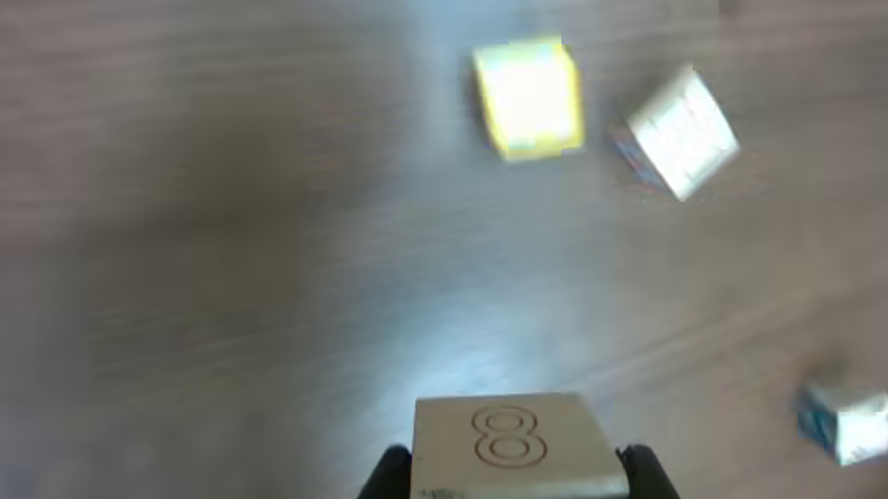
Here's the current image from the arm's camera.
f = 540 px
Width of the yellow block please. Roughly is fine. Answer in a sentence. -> The span of the yellow block from edge to edge is 32 mm.
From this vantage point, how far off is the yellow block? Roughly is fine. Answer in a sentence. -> Looking through the camera, the yellow block is about 172 mm away.
